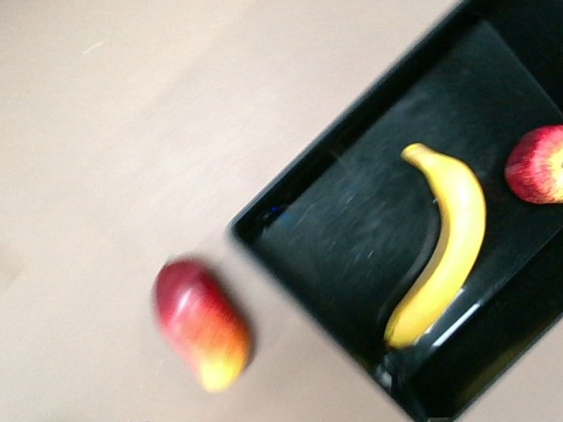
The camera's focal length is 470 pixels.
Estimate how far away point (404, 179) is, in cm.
45.2
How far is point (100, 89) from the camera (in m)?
0.418
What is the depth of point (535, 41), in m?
0.416
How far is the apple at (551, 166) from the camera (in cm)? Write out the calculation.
Real size ~ 6.7 cm
Edges: (551, 125), (551, 203)
Size in the image = 203 - 125 = 78 px
Distance from the camera = focal length * real size / size in the image = 470 * 6.7 / 78 = 40.4 cm
